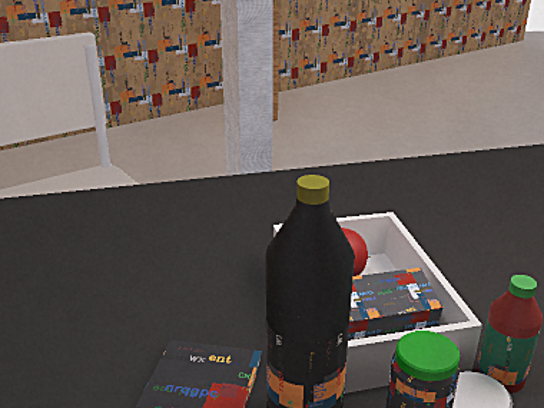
[INFO] the jar seen at x=420, y=395 z-depth: 623mm.
[INFO] the bottle seen at x=511, y=335 range from camera: 726mm.
[INFO] the box seen at x=392, y=304 distance to camera: 815mm.
[INFO] the surface at x=465, y=311 depth estimate: 794mm.
[INFO] lens-to-surface at x=305, y=380 distance: 645mm.
[INFO] camera depth of the surface at x=322, y=345: 626mm.
[INFO] distance from camera to the surface at x=357, y=328: 800mm.
